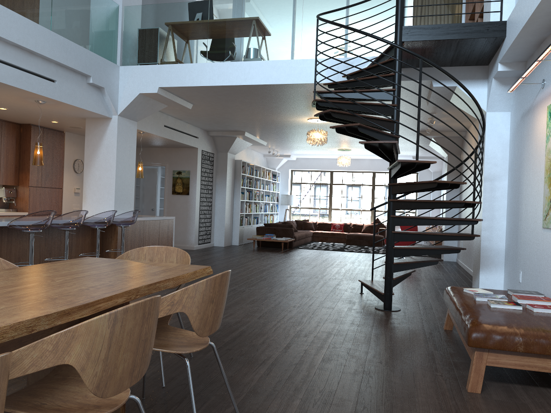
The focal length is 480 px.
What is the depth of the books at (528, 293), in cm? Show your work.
Endpoints: (507, 293), (543, 294)
True span ≈ 32.0 cm
Span in the image = √((543 − 507)² + (294 − 293)²) = 36 px
Distance from the camera = focal length × true span / span in the image = 480 × 32.0 / 36 = 426.7 cm
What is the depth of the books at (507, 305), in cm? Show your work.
Endpoints: (487, 303), (521, 306)
True span ≈ 27.4 cm
Span in the image = √((521 − 487)² + (306 − 303)²) = 34 px
Distance from the camera = focal length × true span / span in the image = 480 × 27.4 / 34 = 386.8 cm
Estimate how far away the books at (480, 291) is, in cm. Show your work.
Endpoints: (463, 291), (490, 291)
True span ≈ 24.8 cm
Span in the image = 490 − 463 = 27 px
Distance from the camera = focal length × true span / span in the image = 480 × 24.8 / 27 = 440.9 cm
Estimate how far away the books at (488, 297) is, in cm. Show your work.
Endpoints: (473, 297), (507, 297)
True span ≈ 28.1 cm
Span in the image = 507 − 473 = 34 px
Distance from the camera = focal length × true span / span in the image = 480 × 28.1 / 34 = 396.7 cm
